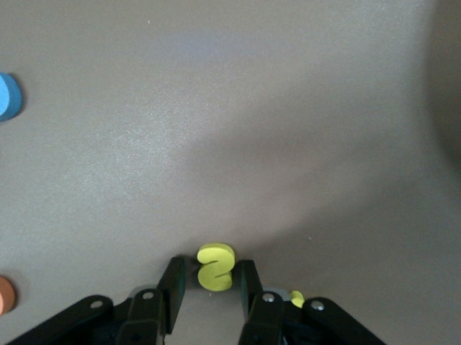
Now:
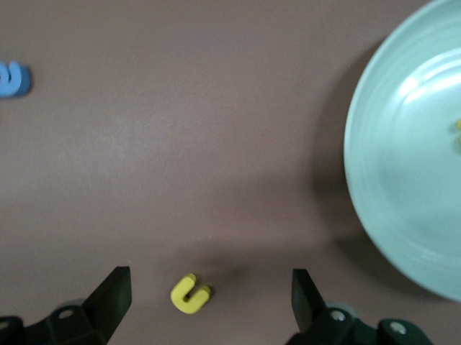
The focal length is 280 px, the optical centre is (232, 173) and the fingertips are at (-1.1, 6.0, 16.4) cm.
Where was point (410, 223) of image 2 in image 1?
out of view
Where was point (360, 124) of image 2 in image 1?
out of view
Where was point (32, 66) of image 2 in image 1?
[19, 72]
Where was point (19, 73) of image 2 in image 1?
[6, 89]
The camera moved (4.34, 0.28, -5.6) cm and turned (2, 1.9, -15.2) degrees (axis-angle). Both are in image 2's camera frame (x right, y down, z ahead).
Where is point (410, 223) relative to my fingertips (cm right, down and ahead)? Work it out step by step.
Match in image 1: out of view, so can't triangulate
Estimated depth ≈ 19.1 cm
Right of the camera ≈ 12.3 cm
Down from the camera ≈ 3.5 cm
From the fingertips = (right, down, depth) - fingertips = (12.3, 3.5, 19.1) - (-1.1, 6.0, 16.4) = (13.4, -2.5, 2.7) cm
If I closed now, would that point be between the fingertips? no
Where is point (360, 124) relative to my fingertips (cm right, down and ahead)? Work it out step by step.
Match in image 1: out of view, so can't triangulate
Estimated depth ≈ 17.8 cm
Right of the camera = (x - centre x) · depth / focal length = (360 - 232) · 17.8 / 280 = 8.1 cm
Down from the camera = (y - centre y) · depth / focal length = (124 - 173) · 17.8 / 280 = -3.1 cm
From the fingertips = (right, down, depth) - fingertips = (8.1, -3.1, 17.8) - (-1.1, 6.0, 16.4) = (9.2, -9.1, 1.4) cm
If I closed now, would that point be between the fingertips? no
